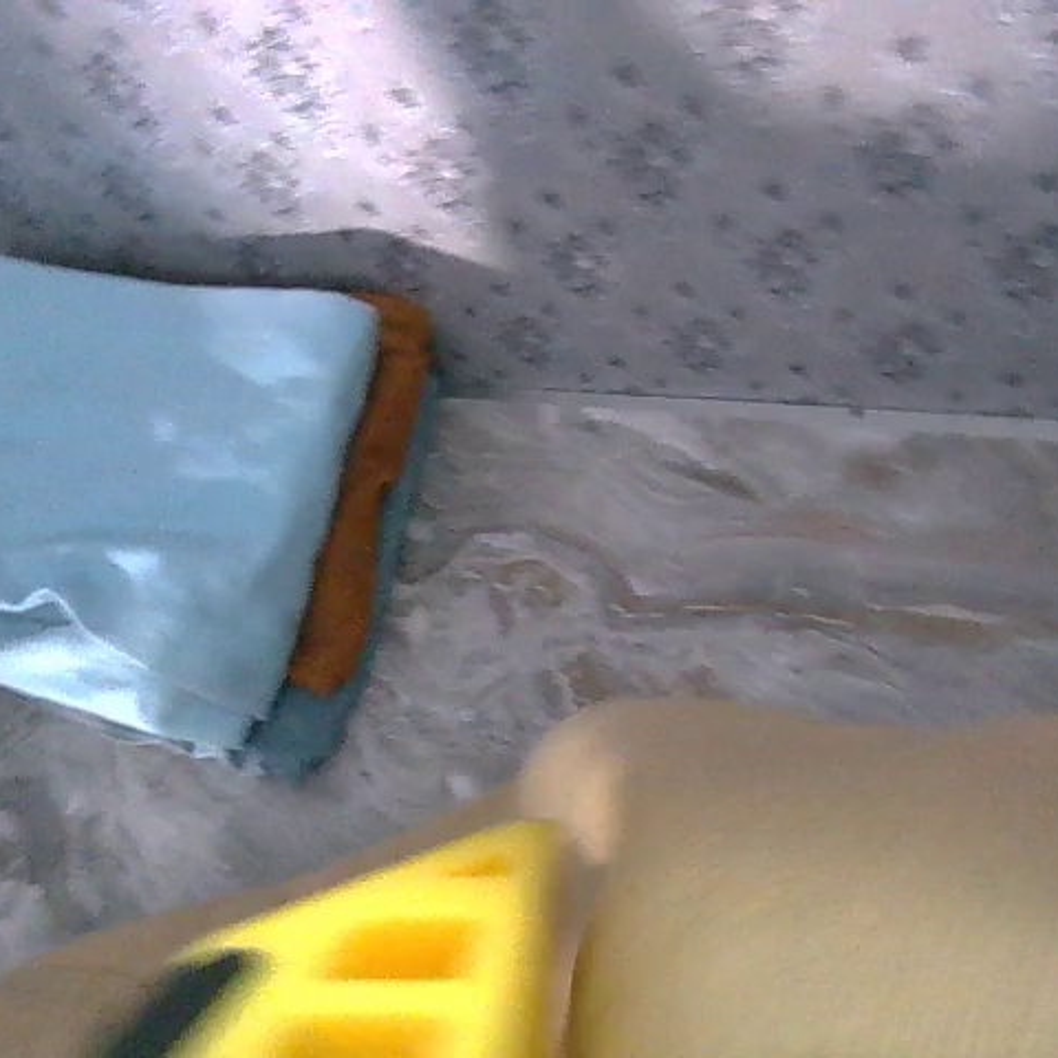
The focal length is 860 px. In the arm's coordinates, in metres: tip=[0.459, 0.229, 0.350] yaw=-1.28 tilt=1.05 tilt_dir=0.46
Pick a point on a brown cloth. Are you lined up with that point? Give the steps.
Brown cloth: pixel (333, 633)
Where the gripper would land, going straight down: (826, 1030)
Gap right in the image ≈ -0.237 m
Gap up in the image ≈ 0.196 m
Image right, in the arm's axes = (cos(yaw), sin(yaw)) = (cos(-1.28), sin(-1.28)) = (0.287, -0.958)
Image up, in the arm's axes = (-sin(yaw), cos(yaw)) = (0.958, 0.287)
Move = gap right × image right + gap up × image up = -0.237 × (0.287, -0.958) + 0.196 × (0.958, 0.287) = (0.120, 0.283) m
Target = tip + move = (0.459, 0.229) + (0.120, 0.283) = (0.579, 0.512) m
Distance to move = √(0.120² + 0.283²) = 0.307 m
Lined up (within 0.02 m)? 0.307 ≥ 0.02, so no
